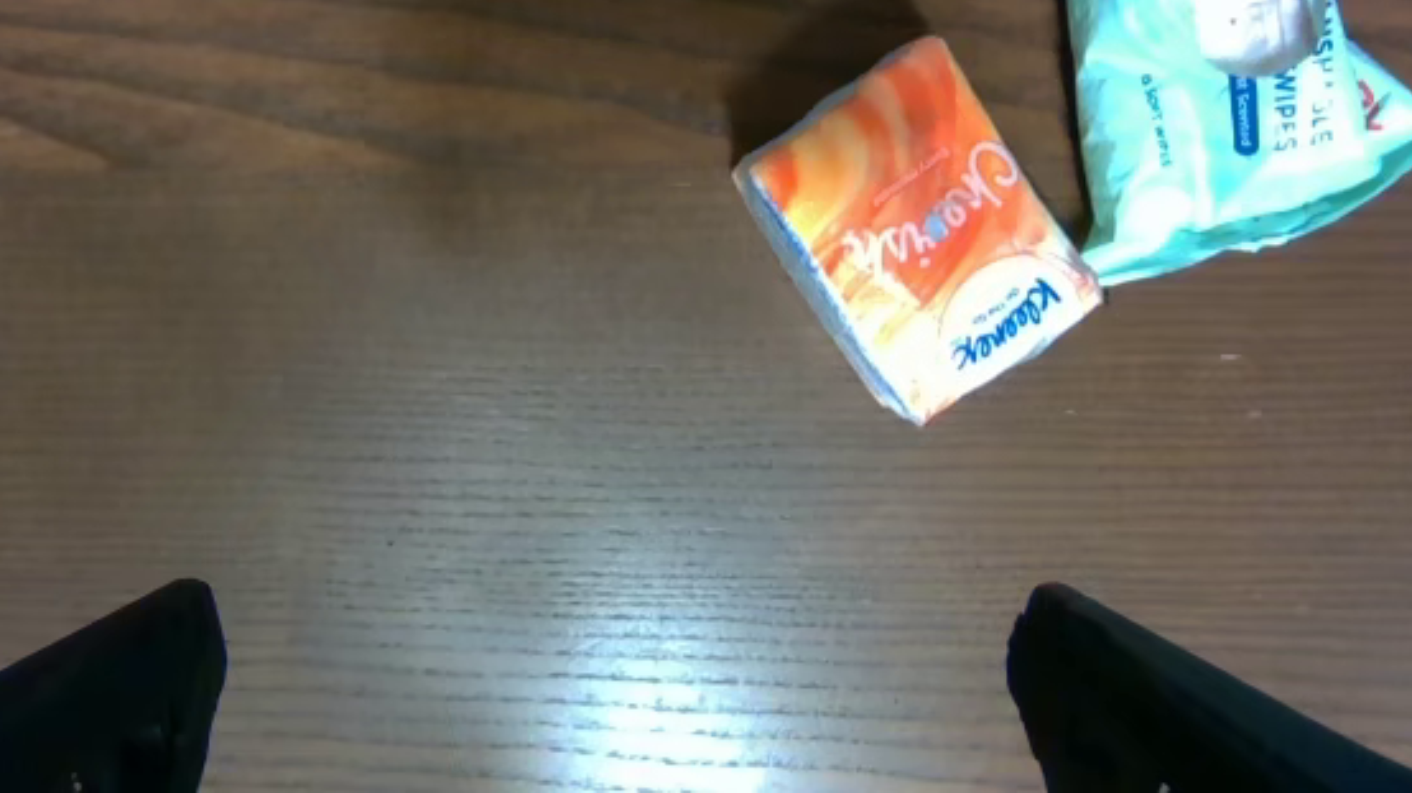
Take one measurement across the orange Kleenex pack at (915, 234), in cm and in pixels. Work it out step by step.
True span: about 7.3 cm
Endpoints: (828, 98), (1003, 371)
Apparent span = sqrt((1003 - 828)^2 + (371 - 98)^2) = 324 px
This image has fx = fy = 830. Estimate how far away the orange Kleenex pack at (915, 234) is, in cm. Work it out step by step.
Distance from the camera = focal length * true span / apparent span = 830 * 7.3 / 324 = 18.7 cm
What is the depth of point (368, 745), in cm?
22.7
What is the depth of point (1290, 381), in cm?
21.9
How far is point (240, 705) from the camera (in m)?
0.225
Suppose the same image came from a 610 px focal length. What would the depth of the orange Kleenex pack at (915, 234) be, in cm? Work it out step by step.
Distance from the camera = focal length * true span / apparent span = 610 * 7.3 / 324 = 13.7 cm
